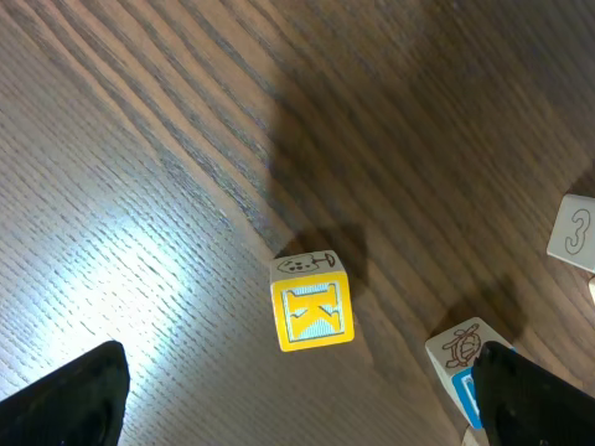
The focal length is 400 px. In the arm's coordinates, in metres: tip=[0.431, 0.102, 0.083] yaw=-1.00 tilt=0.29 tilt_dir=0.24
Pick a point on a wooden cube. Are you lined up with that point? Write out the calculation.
Wooden cube: pixel (310, 289)
Going straight down, the gripper lands at: (280, 284)
Offset right in the picture ≈ 0.011 m
Offset up in the picture ≈ -0.003 m
Picture right, in the arm's axes = (cos(yaw), sin(yaw)) = (cos(-1.00), sin(-1.00)) = (0.540, -0.841)
Picture up, in the arm's axes = (-sin(yaw), cos(yaw)) = (0.841, 0.540)
Move = offset right * picture right + offset up * picture up = 0.011 * (0.540, -0.841) + (-0.003) * (0.841, 0.540) = (0.003, -0.011) m
New position = tip + move = (0.431, 0.102) + (0.003, -0.011) = (0.434, 0.091) m
Distance to move = sqrt(0.003^2 + (-0.011)^2) = 0.011 m
Lined up (within 0.02 m)? 0.011 < 0.02, so yes
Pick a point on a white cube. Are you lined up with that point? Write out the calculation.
White cube: pixel (453, 347)
Going straight down, the gripper lands at: (280, 284)
Offset right in the picture ≈ 0.079 m
Offset up in the picture ≈ -0.038 m
Picture right, in the arm's axes = (cos(yaw), sin(yaw)) = (cos(-1.00), sin(-1.00)) = (0.540, -0.841)
Picture up, in the arm's axes = (-sin(yaw), cos(yaw)) = (0.841, 0.540)
Move = offset right * picture right + offset up * picture up = 0.079 * (0.540, -0.841) + (-0.038) * (0.841, 0.540) = (0.011, -0.087) m
New position = tip + move = (0.431, 0.102) + (0.011, -0.087) = (0.442, 0.015) m
Distance to move = sqrt(0.011^2 + (-0.087)^2) = 0.088 m
Lined up (within 0.02 m)? 0.088 >= 0.02, so no
